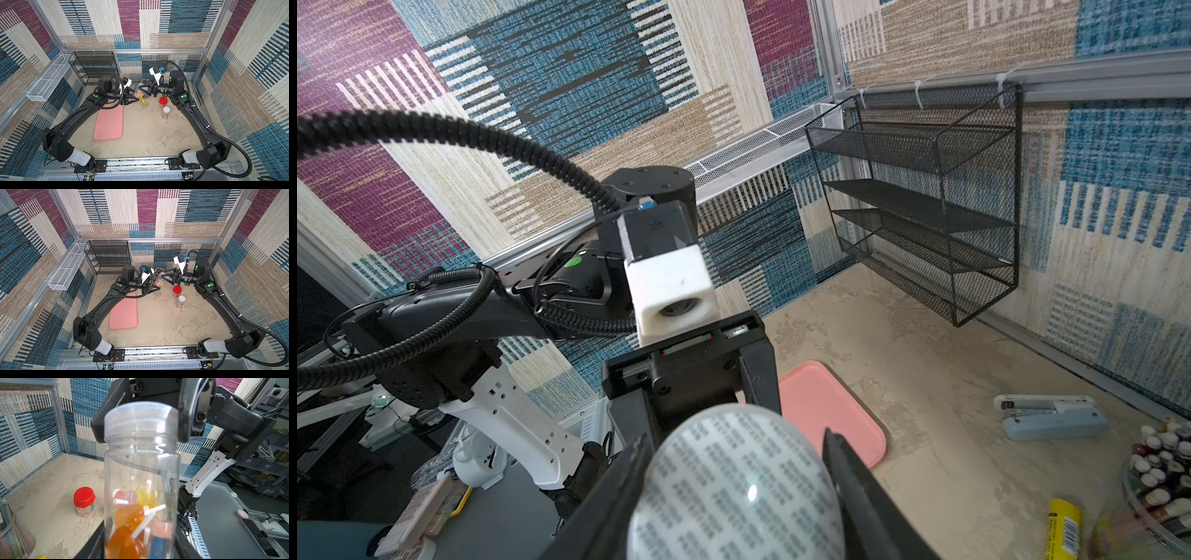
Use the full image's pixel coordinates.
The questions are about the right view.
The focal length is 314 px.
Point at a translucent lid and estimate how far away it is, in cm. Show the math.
Pixel: (737, 508)
Endpoints: (644, 481), (830, 481)
Apparent span = 830 - 644 = 186 px
Physical span ~ 4.5 cm
Depth = focal length * physical span / apparent span = 314 * 4.5 / 186 = 7.6 cm
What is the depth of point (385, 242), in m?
0.581
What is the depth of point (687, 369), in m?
0.189
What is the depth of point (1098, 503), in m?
0.355
